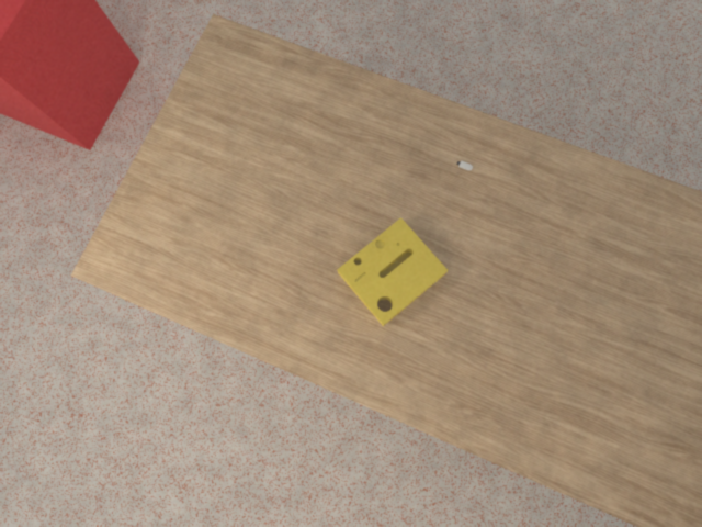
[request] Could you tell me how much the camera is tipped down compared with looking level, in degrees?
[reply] 77
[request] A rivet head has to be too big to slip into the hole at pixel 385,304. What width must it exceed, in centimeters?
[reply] 3.2
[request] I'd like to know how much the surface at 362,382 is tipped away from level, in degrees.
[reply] 0
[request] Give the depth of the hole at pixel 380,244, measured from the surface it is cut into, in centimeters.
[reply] 0.8
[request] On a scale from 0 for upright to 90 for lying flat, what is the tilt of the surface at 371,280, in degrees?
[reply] 89
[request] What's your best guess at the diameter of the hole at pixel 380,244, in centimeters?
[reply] 2.0
